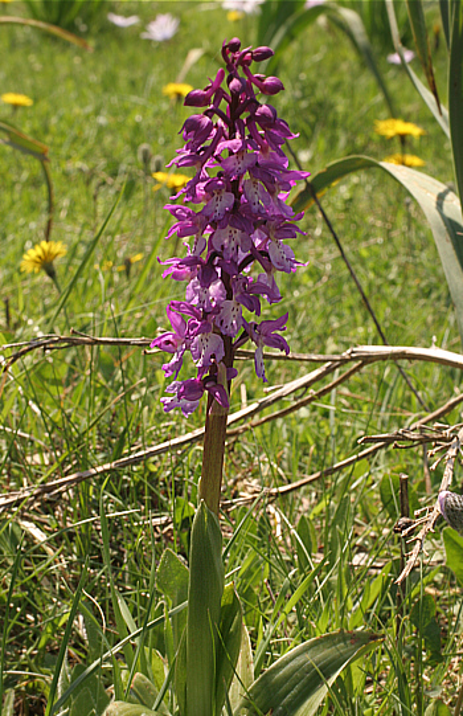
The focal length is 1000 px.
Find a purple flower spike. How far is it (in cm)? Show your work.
Position in the image: (229, 230)
Opposite edges: (189, 413), (250, 48)
Size in pixels = sqrt((250 - 189)**2 + (413 - 48)**2) = 370 px
Actual size ~ 11.7 cm
Distance = focal length * actual size / size in pixels = 1000 * 11.7 / 370 = 31.6 cm
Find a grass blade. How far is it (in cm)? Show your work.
Position in the image: (84, 262)
Opposite edges: (48, 330), (123, 188)
Size in pixels = sqrt((123 - 48)**2 + (330 - 188)**2) = 161 px
Actual size ~ 7.4 cm
Distance = focal length * actual size / size in pixels = 1000 * 7.4 / 161 = 46.0 cm
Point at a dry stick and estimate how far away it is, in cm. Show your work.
Position in the image: (352, 271)
Opposite edges: (286, 142), (426, 409)
Size in pixels = sqrt((426 - 286)**2 + (409 - 142)**2) = 301 px
Actual size ~ 14.1 cm
Distance = focal length * actual size / size in pixels = 1000 * 14.1 / 301 = 46.8 cm
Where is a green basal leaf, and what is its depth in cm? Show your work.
Position in the image: (173, 588)
Opposite edges: (168, 549), (177, 647)
Size in pixels = sqrt((177 - 168)**2 + (647 - 549)**2) = 98 px
Actual size ~ 3.5 cm
Distance = focal length * actual size / size in pixels = 1000 * 3.5 / 98 = 35.7 cm
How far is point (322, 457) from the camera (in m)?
0.504
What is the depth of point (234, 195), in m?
0.310
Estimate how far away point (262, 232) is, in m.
0.324
